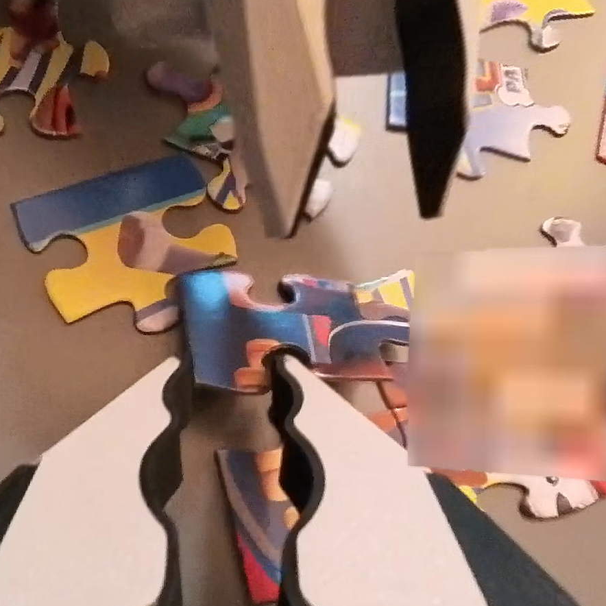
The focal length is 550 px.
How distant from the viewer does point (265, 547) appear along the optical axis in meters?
0.15

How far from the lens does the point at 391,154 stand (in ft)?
0.73

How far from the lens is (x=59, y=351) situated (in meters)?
0.16

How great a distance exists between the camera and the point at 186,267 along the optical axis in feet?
0.59

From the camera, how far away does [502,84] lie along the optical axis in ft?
0.82

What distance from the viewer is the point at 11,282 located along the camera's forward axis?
162mm

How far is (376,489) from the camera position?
87 millimetres

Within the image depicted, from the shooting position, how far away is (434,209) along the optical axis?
0.17 m
